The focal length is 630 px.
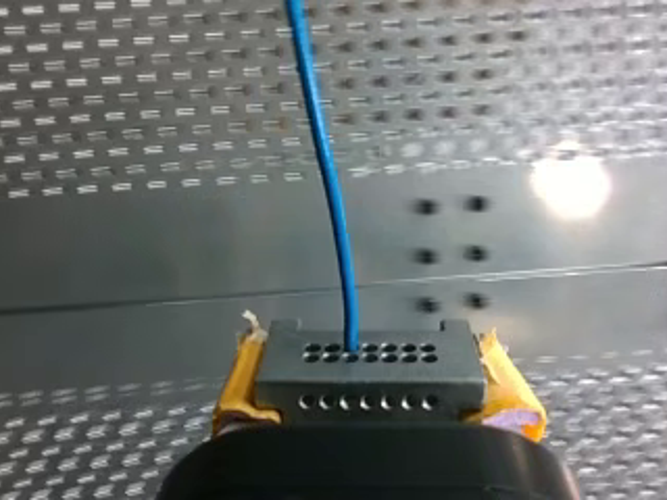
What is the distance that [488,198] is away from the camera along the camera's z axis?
37.3 cm

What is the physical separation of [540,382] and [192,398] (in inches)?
8.60

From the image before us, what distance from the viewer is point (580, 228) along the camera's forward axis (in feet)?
1.233

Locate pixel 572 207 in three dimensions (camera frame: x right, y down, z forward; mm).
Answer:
(144, -26, 374)

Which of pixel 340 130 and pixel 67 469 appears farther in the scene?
pixel 67 469

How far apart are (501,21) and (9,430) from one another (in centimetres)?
38.3

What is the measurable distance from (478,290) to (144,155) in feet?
0.702

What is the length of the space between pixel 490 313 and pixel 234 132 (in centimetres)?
18.9

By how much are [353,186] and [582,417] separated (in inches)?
8.18

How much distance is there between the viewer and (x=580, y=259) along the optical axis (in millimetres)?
379

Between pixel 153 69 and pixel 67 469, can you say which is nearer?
pixel 153 69

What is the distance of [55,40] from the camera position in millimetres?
361

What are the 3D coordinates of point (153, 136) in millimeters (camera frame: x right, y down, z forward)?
(-104, -65, 369)

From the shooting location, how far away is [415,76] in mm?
364

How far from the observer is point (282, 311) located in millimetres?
383

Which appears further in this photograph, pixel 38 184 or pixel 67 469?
pixel 67 469

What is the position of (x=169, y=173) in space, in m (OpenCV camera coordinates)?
(-0.095, -0.044, 0.372)

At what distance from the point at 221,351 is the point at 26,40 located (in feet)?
0.682

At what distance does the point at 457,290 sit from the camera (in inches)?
15.01

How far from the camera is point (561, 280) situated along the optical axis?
380 millimetres

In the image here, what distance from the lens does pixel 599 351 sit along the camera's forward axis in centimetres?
38.7
